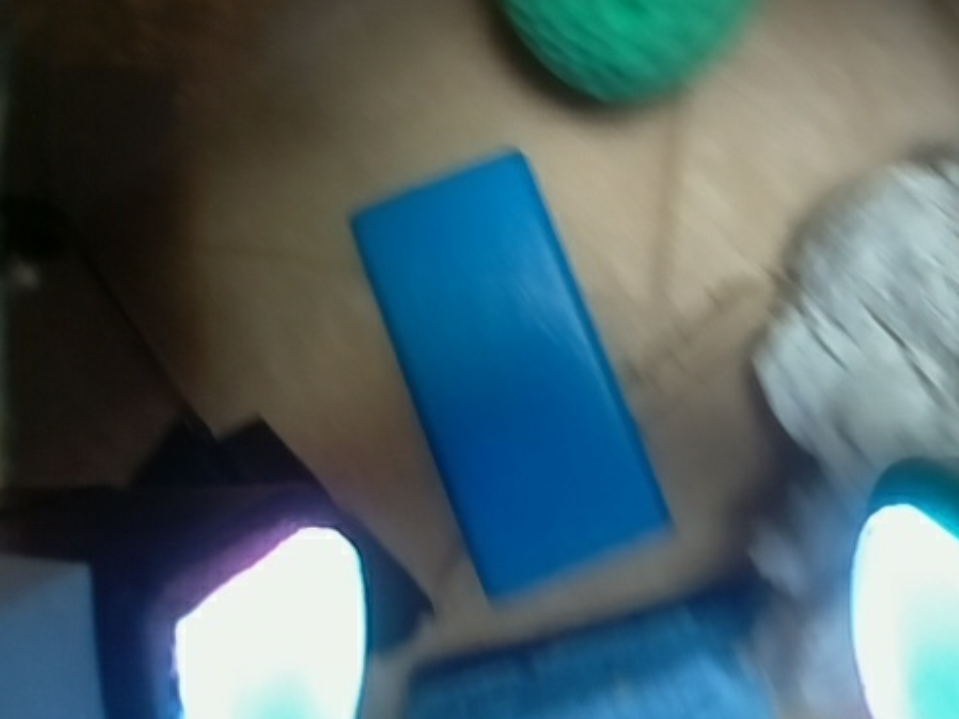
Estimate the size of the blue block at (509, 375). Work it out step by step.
Physical size ~ 5.8 cm
Opposite edges: (436, 182), (580, 564)
Size in the image = sqrt((580 - 436)**2 + (564 - 182)**2) = 408 px
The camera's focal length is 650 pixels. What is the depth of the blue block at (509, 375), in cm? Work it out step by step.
Distance = focal length * physical size / size in the image = 650 * 5.8 / 408 = 9.2 cm
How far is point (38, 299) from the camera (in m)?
0.108
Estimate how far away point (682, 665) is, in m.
0.101
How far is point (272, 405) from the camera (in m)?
0.108
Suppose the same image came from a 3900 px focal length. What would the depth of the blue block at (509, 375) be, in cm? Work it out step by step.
Distance = focal length * physical size / size in the image = 3900 * 5.8 / 408 = 55.4 cm
